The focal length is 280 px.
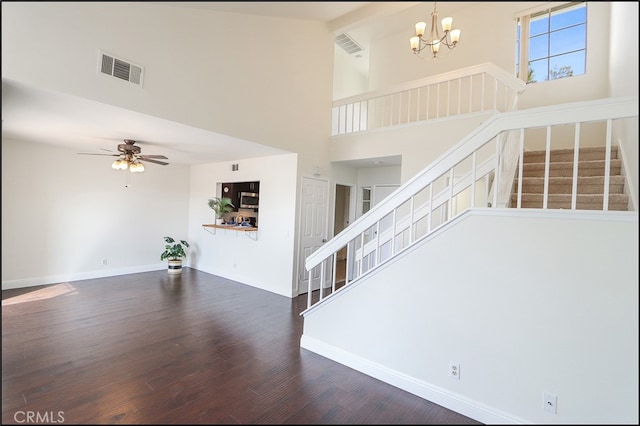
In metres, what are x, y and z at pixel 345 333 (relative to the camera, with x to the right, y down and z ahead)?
(0.26, 1.22, 2.89)

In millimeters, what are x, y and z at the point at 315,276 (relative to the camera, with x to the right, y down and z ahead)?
(-91, 1279, 5719)

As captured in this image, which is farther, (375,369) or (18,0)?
(375,369)

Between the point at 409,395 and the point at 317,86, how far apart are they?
16.8 feet

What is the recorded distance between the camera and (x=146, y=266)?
6609mm

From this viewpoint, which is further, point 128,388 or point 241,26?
point 241,26

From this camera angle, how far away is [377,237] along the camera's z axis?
2701 mm

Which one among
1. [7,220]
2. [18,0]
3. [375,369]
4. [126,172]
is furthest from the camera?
[126,172]

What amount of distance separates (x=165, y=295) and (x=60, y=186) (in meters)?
2.87

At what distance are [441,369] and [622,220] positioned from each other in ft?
5.25

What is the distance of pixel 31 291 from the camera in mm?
4809

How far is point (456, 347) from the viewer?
2.25 metres

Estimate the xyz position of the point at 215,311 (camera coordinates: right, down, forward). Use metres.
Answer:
(-1.58, 1.49, 4.29)

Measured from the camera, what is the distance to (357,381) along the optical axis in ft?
8.54

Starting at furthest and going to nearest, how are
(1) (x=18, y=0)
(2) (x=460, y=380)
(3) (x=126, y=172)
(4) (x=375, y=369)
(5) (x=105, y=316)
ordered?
1. (3) (x=126, y=172)
2. (5) (x=105, y=316)
3. (4) (x=375, y=369)
4. (2) (x=460, y=380)
5. (1) (x=18, y=0)

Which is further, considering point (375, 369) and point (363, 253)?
point (363, 253)

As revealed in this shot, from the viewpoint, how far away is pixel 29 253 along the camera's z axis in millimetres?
4926

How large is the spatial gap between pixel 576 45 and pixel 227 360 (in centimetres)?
710

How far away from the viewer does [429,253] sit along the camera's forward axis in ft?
7.81

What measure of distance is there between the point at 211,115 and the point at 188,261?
471 centimetres

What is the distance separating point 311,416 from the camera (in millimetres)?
2113

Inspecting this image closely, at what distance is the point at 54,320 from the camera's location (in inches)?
146

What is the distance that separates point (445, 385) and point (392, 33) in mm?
7082
